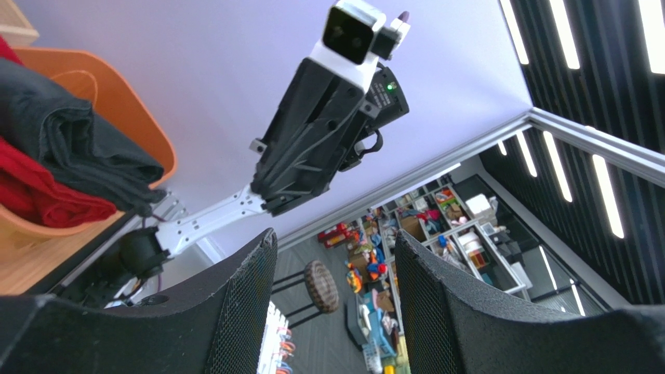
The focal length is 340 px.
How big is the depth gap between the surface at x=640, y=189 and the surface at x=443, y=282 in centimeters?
~243.0 cm.
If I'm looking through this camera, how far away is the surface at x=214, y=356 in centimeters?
~7.3 cm.
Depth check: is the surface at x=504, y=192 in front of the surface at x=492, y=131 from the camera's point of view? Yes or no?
No.
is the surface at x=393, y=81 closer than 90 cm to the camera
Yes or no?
Yes.
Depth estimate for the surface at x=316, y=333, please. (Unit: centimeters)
~303.0 cm.
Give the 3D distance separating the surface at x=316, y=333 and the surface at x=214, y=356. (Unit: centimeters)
~321.7 cm.
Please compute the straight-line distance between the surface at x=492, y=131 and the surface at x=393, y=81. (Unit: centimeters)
~58.3 cm.
